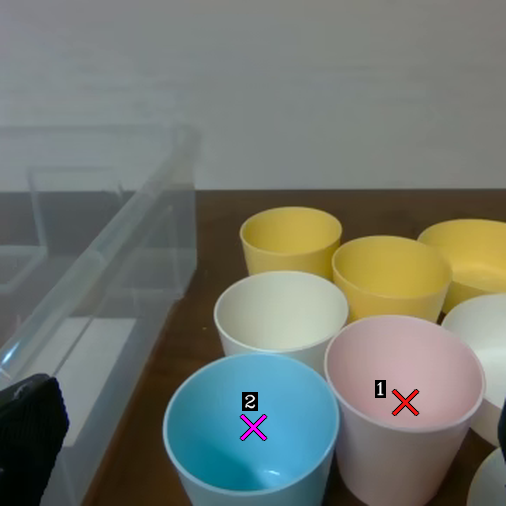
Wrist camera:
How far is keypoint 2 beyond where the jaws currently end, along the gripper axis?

12 centimetres

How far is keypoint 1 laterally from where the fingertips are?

7 centimetres to the right

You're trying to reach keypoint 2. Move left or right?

left

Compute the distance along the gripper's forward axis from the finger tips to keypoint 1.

13 centimetres

